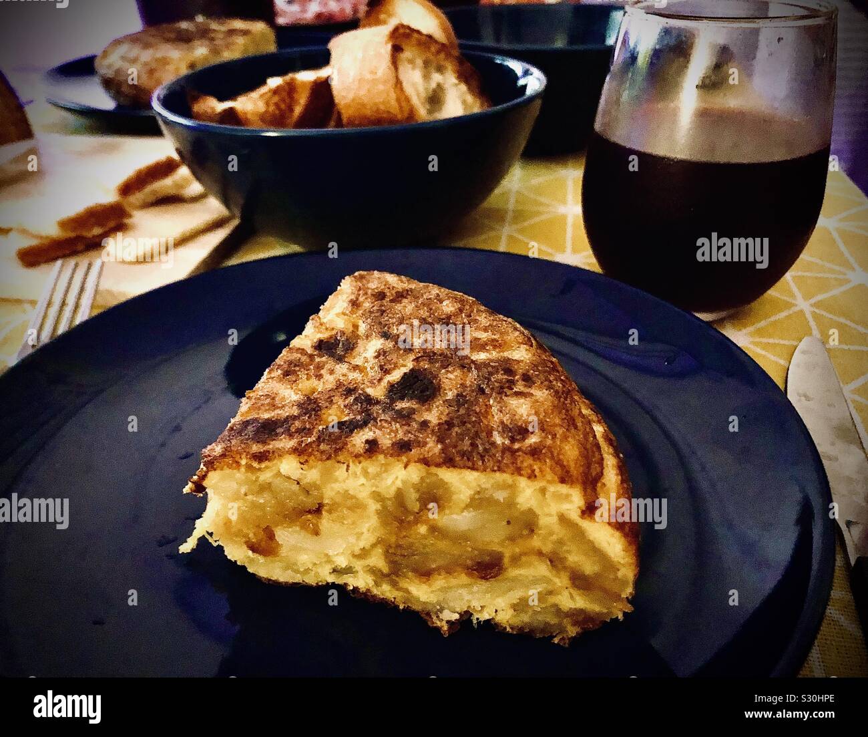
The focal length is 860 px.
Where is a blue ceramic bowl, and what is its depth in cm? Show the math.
Location: (350, 159)
Endpoints: (181, 156), (517, 156)
Apparent span = 517 - 181 = 336 px
Real span: about 13.9 cm
Depth = focal length * real span / apparent span = 860 * 13.9 / 336 = 35.6 cm
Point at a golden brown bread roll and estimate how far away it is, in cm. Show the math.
Location: (400, 77)
Endpoints: (332, 69), (482, 91)
Apparent span = sqrt((482 - 332)^2 + (91 - 69)^2) = 152 px
Real span: about 6.3 cm
Depth = focal length * real span / apparent span = 860 * 6.3 / 152 = 35.6 cm
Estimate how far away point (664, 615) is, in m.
0.23
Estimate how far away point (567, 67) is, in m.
0.42
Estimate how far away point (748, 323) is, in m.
0.34
